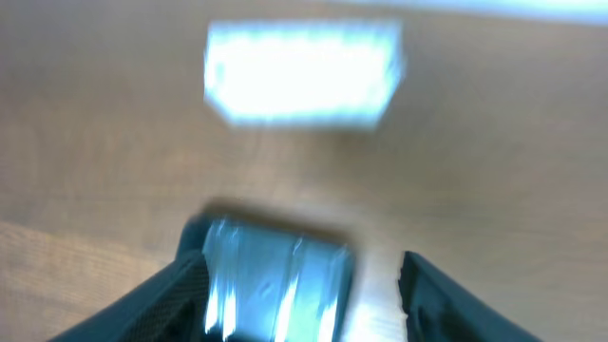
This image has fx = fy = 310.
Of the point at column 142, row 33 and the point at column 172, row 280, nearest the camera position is the point at column 172, row 280.
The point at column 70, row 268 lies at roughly 13.7 inches from the camera.
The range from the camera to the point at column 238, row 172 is 13.5 inches.
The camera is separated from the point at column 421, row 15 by 13.6 inches.
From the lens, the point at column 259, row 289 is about 12.6 inches away.
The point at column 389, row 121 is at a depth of 13.1 inches.
